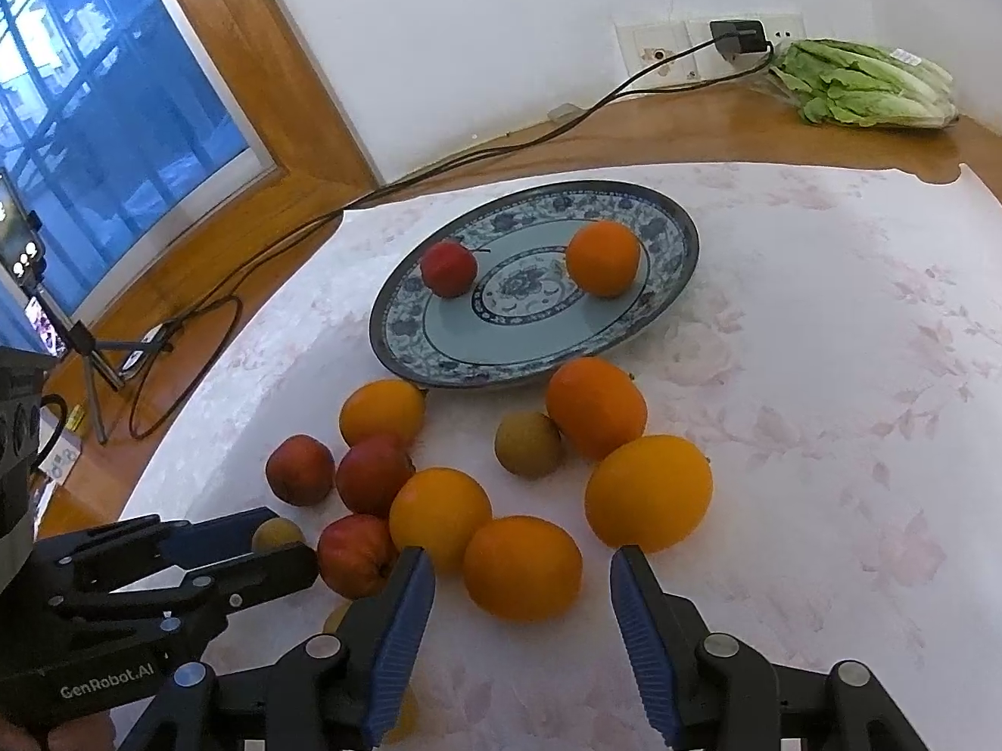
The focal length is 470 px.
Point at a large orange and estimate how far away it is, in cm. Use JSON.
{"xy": [650, 491], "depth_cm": 12.4}
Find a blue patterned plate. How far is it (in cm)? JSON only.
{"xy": [524, 320], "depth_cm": 21.9}
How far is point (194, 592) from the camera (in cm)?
11.5
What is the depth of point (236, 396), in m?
0.288
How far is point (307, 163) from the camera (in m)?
0.441
